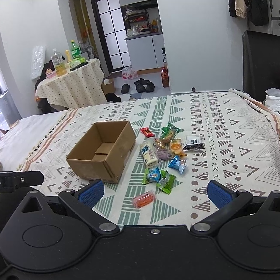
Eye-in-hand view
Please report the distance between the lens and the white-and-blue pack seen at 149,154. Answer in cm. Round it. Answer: Looks like 48 centimetres.
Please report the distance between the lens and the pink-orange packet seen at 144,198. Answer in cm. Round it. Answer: Looks like 38 centimetres.
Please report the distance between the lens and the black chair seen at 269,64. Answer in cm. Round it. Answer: Looks like 55 centimetres.
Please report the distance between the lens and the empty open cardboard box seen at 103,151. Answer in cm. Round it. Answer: Looks like 58 centimetres.
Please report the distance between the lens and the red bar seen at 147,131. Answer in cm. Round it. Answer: Looks like 61 centimetres.
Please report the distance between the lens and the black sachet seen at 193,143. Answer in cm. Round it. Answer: Looks like 47 centimetres.
